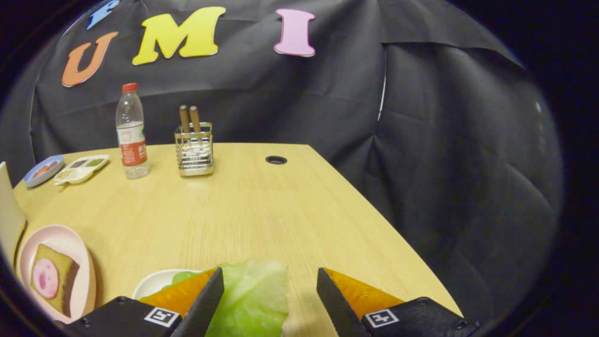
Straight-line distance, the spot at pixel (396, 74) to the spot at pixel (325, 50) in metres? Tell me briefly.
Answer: Estimated: 0.318 metres.
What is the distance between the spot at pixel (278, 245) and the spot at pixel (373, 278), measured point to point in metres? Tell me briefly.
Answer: 0.135 metres or so.
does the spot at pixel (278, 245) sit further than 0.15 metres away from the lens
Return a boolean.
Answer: true
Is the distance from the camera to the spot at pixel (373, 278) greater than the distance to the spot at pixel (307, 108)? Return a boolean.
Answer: false
